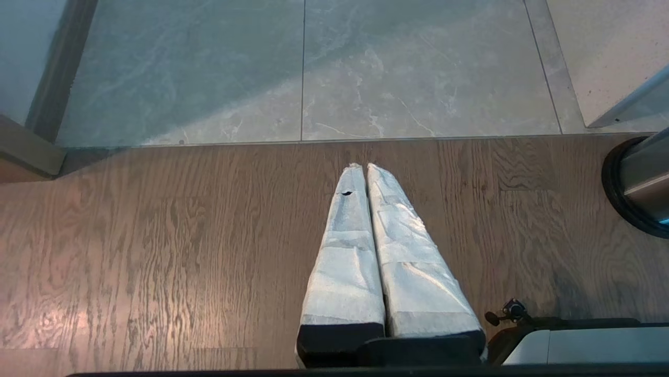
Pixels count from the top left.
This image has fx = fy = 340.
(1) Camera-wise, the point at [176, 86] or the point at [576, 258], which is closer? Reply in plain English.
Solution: Should be the point at [576, 258].
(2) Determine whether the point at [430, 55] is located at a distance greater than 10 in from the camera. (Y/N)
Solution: Y
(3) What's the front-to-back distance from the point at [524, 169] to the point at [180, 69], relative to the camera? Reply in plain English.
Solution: 4.8 in.
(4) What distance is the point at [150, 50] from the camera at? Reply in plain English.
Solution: It's 35.6 in away.
